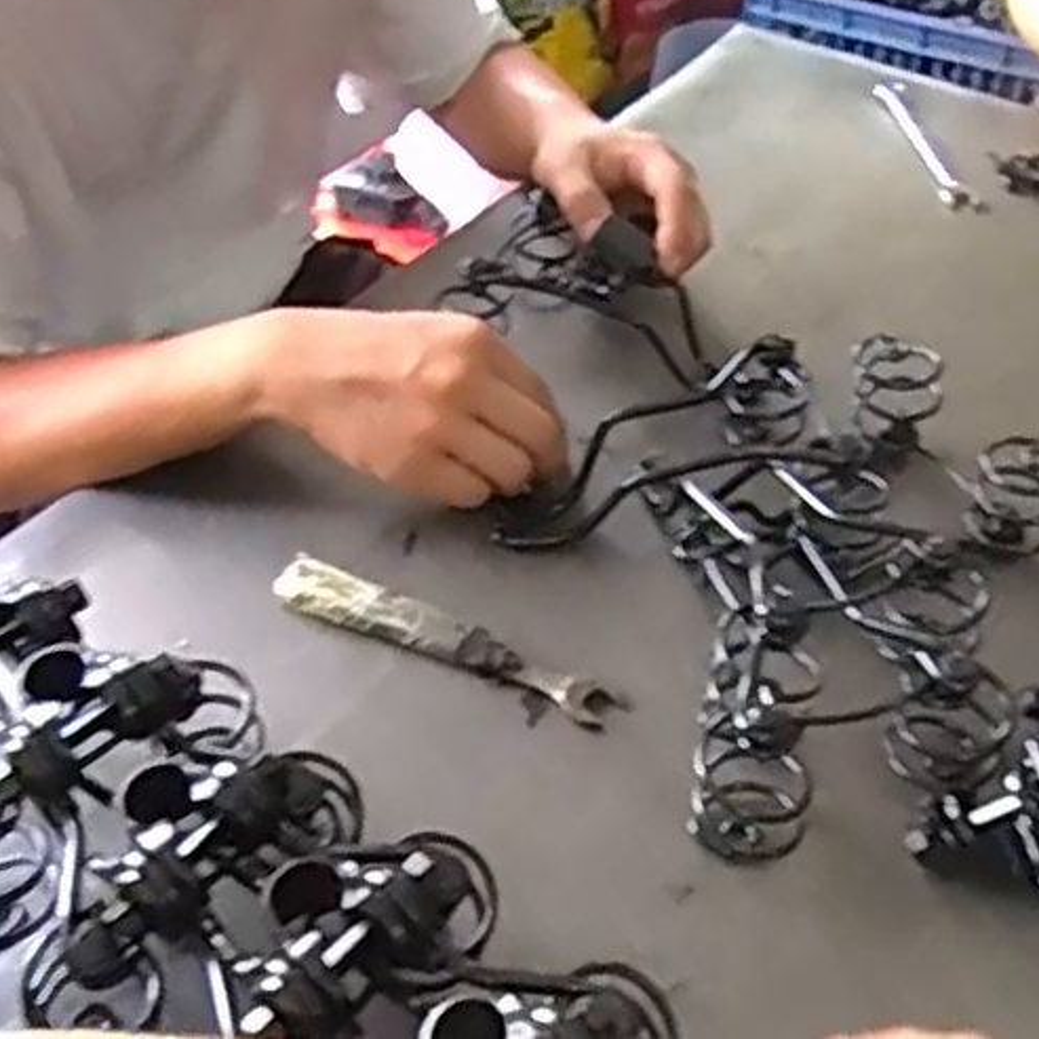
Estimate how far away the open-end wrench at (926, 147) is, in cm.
91.6
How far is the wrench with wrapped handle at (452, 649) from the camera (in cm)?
56.5
